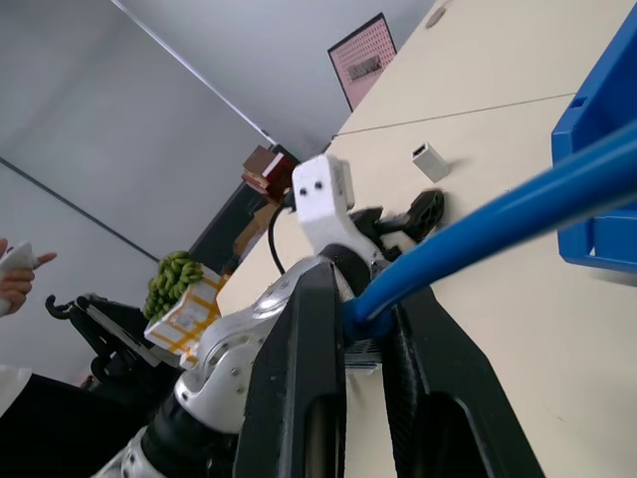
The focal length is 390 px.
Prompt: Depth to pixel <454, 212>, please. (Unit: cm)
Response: 35.3 cm

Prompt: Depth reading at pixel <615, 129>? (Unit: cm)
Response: 19.2 cm

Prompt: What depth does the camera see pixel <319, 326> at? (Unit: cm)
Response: 6.8 cm

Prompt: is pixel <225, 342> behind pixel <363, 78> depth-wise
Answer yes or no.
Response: No

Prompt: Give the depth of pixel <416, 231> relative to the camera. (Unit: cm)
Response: 32.7 cm

